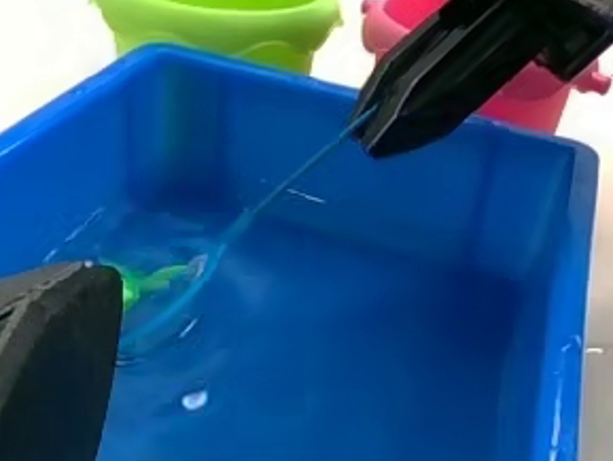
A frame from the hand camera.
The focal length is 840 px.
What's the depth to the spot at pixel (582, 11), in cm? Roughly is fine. About 22 centimetres from the camera.
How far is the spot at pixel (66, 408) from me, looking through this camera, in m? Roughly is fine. About 0.08 metres.
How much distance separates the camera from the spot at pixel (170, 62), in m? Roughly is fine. 0.33 metres or so.
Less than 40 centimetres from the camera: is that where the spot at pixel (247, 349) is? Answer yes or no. yes
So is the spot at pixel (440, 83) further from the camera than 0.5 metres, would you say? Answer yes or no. no
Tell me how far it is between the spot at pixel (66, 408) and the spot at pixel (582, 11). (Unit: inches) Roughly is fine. Estimated: 7 inches.
